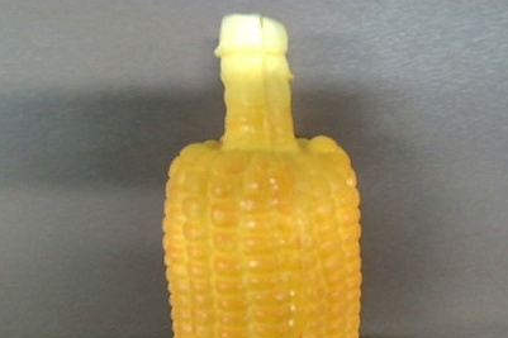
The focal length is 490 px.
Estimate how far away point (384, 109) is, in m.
0.137
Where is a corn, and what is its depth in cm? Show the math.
Location: (261, 224)
Edge pixels: (165, 259), (359, 259)
Size in pixels = 359 − 165 = 194 px
True size ≈ 4.7 cm
Depth = focal length × true size / size in pixels = 490 × 4.7 / 194 = 11.9 cm
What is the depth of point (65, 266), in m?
0.150
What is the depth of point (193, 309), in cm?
11.7
